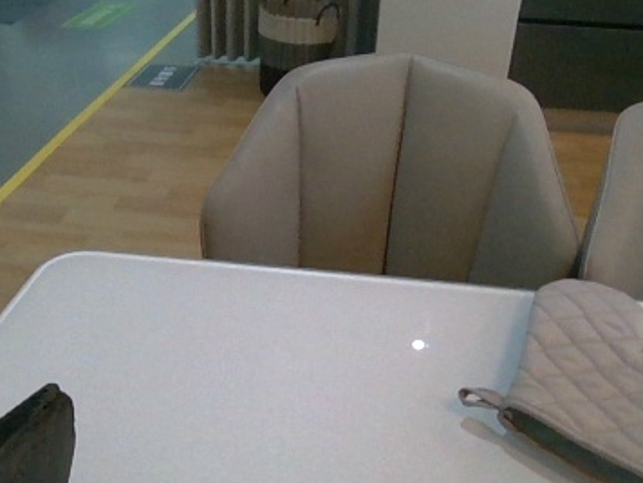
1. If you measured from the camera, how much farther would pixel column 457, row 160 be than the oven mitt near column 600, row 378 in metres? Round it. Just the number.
0.24
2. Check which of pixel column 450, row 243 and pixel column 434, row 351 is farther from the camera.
pixel column 450, row 243
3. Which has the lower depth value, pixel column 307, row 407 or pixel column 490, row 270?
pixel column 307, row 407
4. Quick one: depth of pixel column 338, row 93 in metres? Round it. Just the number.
0.86
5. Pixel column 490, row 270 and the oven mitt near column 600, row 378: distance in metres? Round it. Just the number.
0.28
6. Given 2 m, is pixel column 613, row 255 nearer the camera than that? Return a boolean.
True
